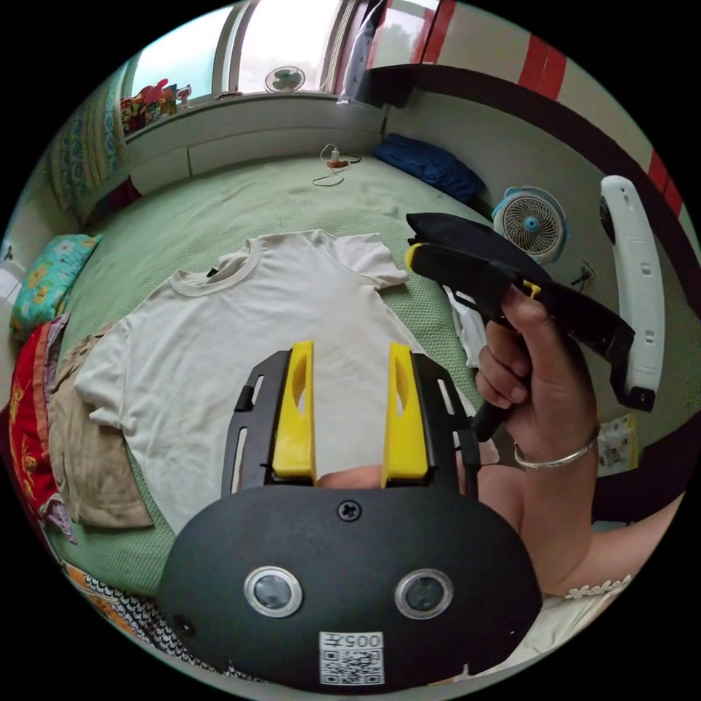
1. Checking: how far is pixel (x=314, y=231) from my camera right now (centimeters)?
44.7
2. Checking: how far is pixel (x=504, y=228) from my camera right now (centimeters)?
57.0
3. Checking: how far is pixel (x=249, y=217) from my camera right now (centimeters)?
49.6
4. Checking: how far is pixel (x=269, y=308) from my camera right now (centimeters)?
34.4
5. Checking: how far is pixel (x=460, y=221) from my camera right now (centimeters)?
38.9
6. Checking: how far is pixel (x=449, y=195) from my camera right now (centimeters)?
86.8
